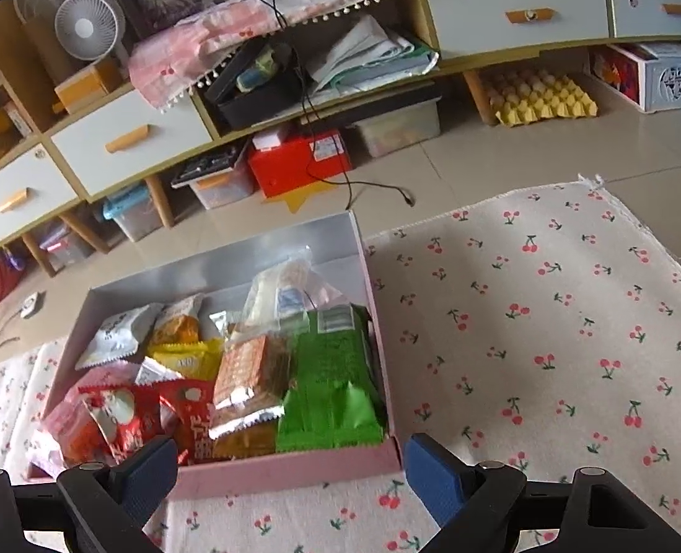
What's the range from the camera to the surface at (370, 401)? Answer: around 0.210 metres
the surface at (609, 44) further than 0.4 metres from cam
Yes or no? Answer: yes
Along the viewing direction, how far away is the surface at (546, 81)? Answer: around 1.082 metres
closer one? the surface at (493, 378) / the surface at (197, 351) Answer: the surface at (493, 378)
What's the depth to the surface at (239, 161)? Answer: around 1.050 metres
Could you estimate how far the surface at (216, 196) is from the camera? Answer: around 1.093 metres
